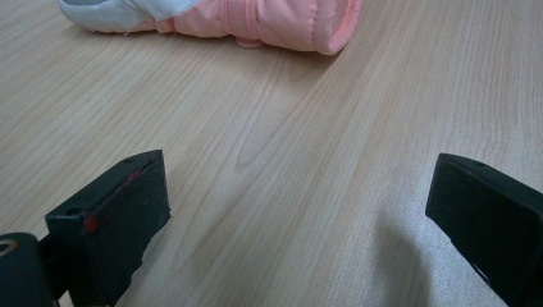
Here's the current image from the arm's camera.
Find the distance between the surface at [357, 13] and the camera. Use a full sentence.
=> The surface at [357, 13] sits 16.6 centimetres from the camera.
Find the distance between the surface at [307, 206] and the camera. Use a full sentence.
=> The surface at [307, 206] sits 11.3 centimetres from the camera.
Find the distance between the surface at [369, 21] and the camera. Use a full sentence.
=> The surface at [369, 21] sits 17.5 centimetres from the camera.
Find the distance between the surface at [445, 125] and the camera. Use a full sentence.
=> The surface at [445, 125] sits 12.9 centimetres from the camera.
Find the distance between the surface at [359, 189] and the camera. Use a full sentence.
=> The surface at [359, 189] sits 11.6 centimetres from the camera.
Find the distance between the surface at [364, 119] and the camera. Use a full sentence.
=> The surface at [364, 119] sits 13.4 centimetres from the camera.
